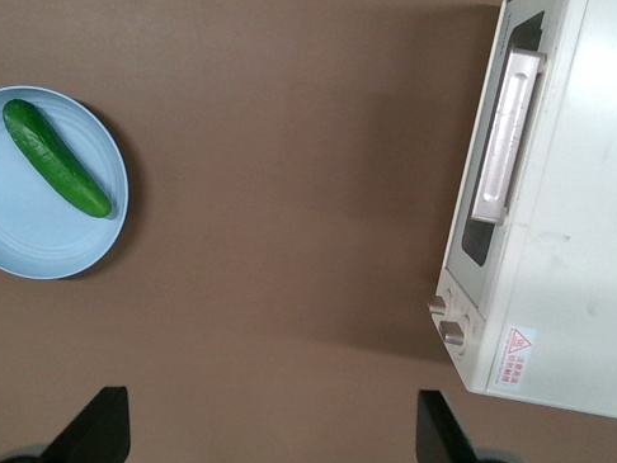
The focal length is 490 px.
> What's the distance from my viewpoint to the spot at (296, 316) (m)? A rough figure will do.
Approximately 0.62 m.
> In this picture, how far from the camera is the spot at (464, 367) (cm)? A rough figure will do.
Roughly 42 cm from the viewpoint.
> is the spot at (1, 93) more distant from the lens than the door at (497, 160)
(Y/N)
Y
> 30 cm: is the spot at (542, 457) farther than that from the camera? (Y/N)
Y
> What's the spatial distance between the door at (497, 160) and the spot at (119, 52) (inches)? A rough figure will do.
Around 17 in.
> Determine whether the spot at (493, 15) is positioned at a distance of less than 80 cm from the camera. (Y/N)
Y
